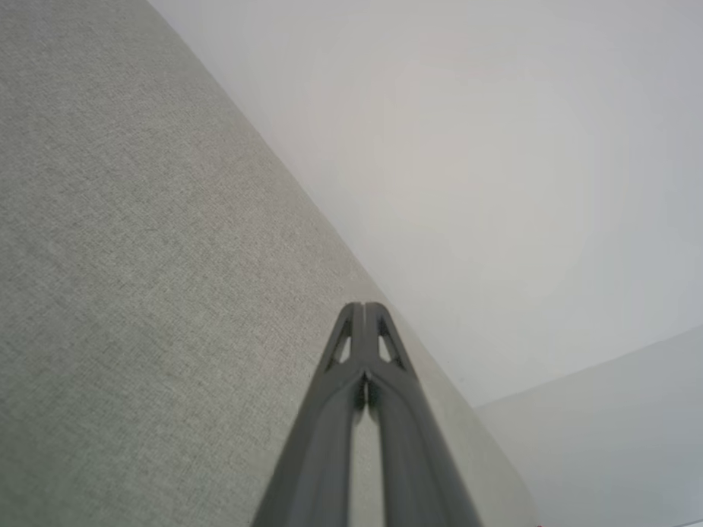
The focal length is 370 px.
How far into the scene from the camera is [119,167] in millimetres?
218

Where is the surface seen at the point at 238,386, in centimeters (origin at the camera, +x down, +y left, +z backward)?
(6.9, 6.3, -21.2)

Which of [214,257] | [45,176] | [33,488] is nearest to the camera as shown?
[33,488]

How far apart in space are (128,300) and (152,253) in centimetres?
3.4

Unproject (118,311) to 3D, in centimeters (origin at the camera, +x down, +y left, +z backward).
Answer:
(2.3, 11.0, -17.9)

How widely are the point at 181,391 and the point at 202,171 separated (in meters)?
0.165

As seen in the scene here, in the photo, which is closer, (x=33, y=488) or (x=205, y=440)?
(x=33, y=488)

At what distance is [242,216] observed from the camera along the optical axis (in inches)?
11.45

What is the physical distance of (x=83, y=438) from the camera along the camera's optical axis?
0.147m

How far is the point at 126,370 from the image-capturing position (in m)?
0.170

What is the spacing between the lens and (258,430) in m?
0.210

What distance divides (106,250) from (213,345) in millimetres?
73

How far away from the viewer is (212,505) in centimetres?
17.3

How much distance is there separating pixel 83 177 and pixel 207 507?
6.89 inches

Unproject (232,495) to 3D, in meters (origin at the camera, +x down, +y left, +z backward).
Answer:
(0.112, 0.057, -0.183)

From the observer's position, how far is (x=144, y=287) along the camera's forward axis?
0.195 metres

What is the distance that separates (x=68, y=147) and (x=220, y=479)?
0.188 meters

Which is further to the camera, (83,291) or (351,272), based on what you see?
(351,272)

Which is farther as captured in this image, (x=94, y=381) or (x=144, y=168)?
(x=144, y=168)

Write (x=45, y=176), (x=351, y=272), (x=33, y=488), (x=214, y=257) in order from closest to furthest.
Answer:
(x=33, y=488) < (x=45, y=176) < (x=214, y=257) < (x=351, y=272)

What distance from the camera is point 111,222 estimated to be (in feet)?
0.644

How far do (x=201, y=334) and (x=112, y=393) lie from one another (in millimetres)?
54

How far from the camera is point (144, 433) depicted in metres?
0.165
